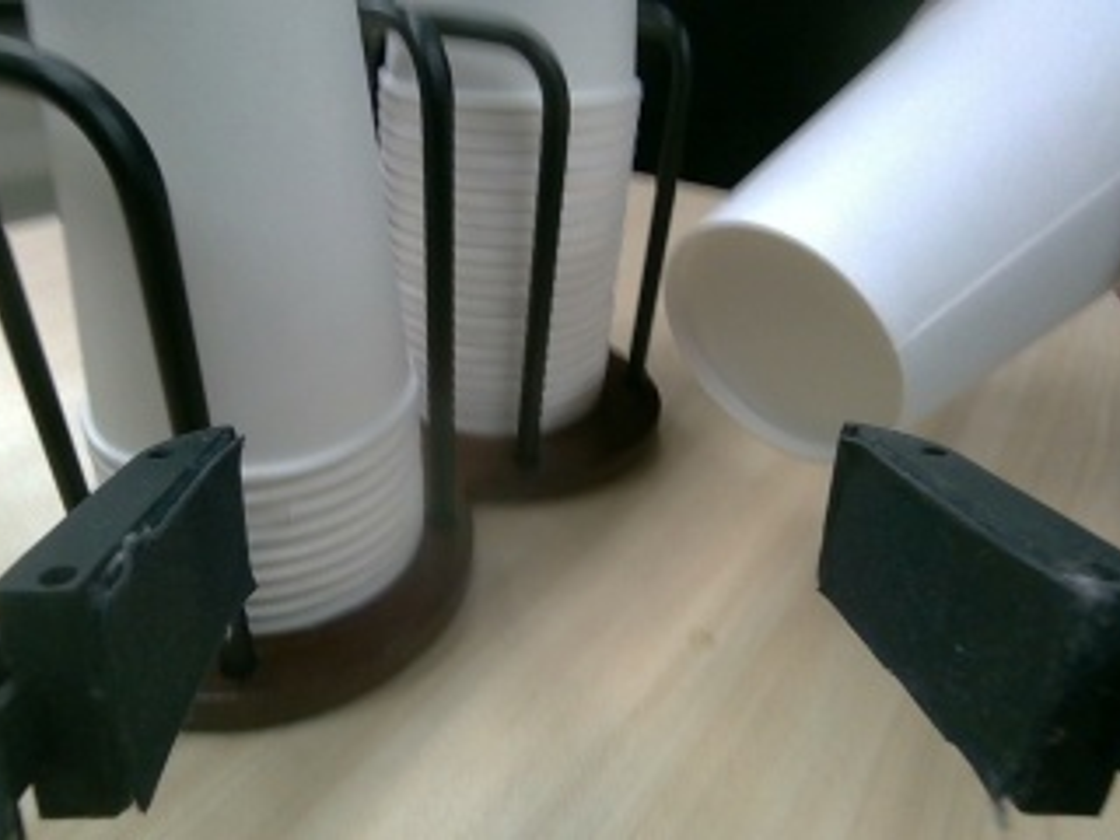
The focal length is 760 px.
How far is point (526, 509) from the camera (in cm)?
22.8
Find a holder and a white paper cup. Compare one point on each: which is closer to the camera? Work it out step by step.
Holder: at (320, 663), depth: about 16.4 cm
White paper cup: at (922, 236), depth: about 12.5 cm
Compare the depths: 12.5 < 16.4
Answer: white paper cup
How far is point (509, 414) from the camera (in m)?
0.235
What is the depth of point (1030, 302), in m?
0.133
